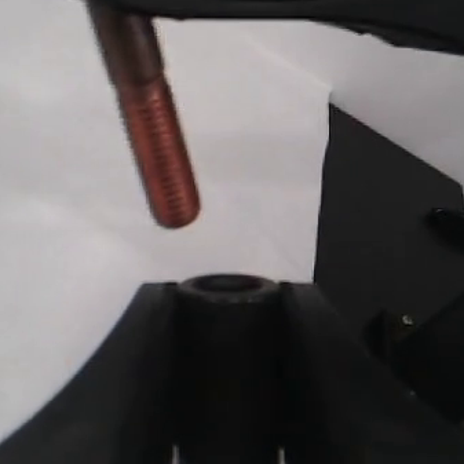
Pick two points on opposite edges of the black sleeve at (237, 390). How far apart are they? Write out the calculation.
Actual span ≈ 1.6 cm
Endpoints: (178, 390), (281, 391)
Span in the image = sqrt((281 - 178)^2 + (391 - 390)^2) = 103 px
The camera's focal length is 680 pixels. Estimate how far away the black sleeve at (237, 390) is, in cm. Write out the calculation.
Depth = focal length * actual span / span in the image = 680 * 1.6 / 103 = 10.6 cm
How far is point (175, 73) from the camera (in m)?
0.629
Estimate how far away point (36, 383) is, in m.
0.354
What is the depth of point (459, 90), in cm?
69.1
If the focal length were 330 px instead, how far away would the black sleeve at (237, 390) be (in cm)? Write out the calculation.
Depth = focal length * actual span / span in the image = 330 * 1.6 / 103 = 5.1 cm
